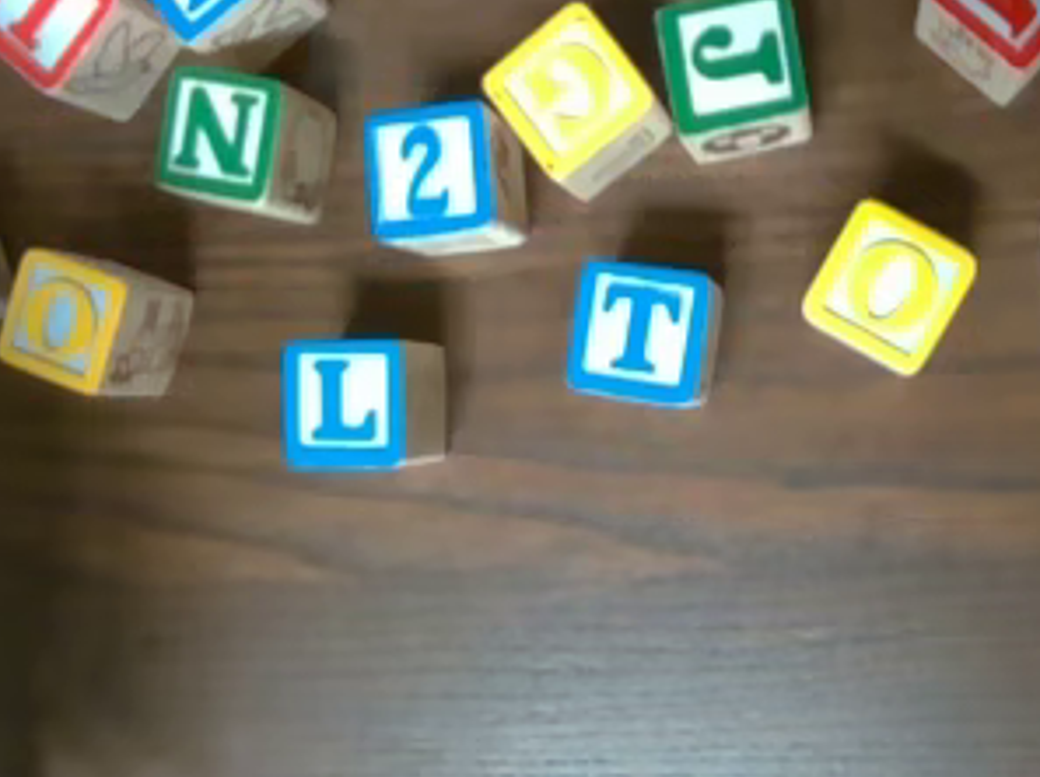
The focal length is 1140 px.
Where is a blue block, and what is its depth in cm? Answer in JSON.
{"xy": [642, 348], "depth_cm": 26.0}
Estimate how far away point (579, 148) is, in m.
0.26
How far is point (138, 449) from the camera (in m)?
0.31
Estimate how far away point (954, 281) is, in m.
0.25
